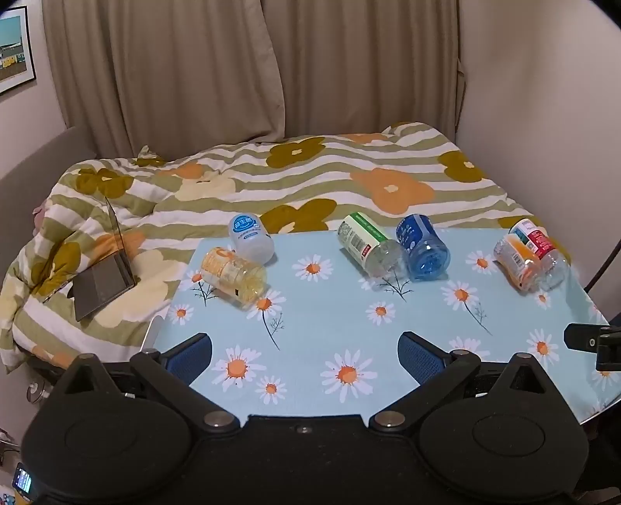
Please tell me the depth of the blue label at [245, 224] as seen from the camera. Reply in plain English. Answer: It's 44.5cm away.
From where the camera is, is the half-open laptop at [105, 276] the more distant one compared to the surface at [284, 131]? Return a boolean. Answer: false
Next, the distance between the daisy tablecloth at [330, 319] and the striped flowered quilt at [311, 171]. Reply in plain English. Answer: Close to 76.7cm.
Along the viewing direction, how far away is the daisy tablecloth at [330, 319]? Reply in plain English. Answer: About 37.6cm.
